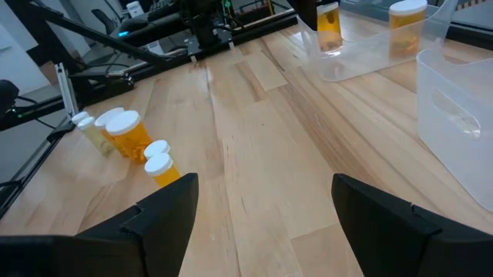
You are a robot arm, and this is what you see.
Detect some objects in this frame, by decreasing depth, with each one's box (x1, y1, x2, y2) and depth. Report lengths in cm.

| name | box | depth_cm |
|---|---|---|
| clear plastic bin | [298, 0, 458, 82] | 49.3 |
| pale yellow bottle | [317, 2, 342, 52] | 41.1 |
| pale yellow bottle | [77, 117, 115, 157] | 38.8 |
| pale yellow bottle | [95, 107, 128, 158] | 35.1 |
| pale yellow bottle | [389, 0, 428, 58] | 34.2 |
| pale yellow bottle | [144, 140, 170, 160] | 26.2 |
| pale yellow bottle | [144, 153, 180, 187] | 23.9 |
| clear plastic bin | [417, 50, 493, 212] | 18.0 |

